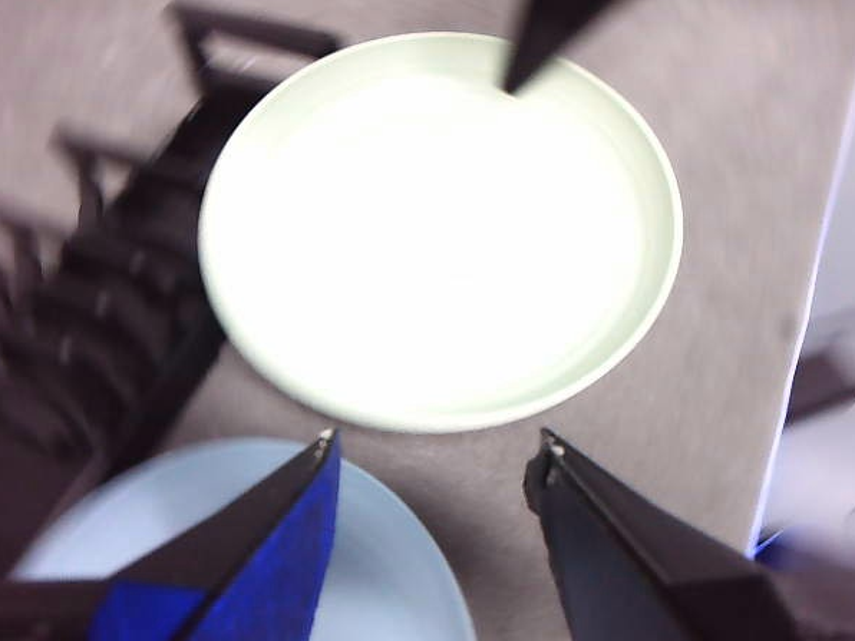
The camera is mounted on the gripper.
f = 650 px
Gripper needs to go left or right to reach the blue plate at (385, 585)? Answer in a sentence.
To reach the blue plate at (385, 585), the hand has to go left.

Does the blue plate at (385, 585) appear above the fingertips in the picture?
No.

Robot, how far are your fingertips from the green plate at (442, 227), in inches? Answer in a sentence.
The green plate at (442, 227) is located 7.7 inches from the end effector's fingertips.

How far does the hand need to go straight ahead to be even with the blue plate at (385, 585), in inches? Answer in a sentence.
Moving straight along its axis, the tool tip reaches the level of the blue plate at (385, 585) after 3.9 inches.

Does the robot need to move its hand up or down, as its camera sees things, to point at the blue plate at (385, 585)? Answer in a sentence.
In the wrist camera frame, the gripper points at the blue plate at (385, 585) by going down.

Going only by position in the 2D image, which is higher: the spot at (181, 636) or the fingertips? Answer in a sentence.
In the 2D image, the fingertips appear higher than the spot at (181, 636).

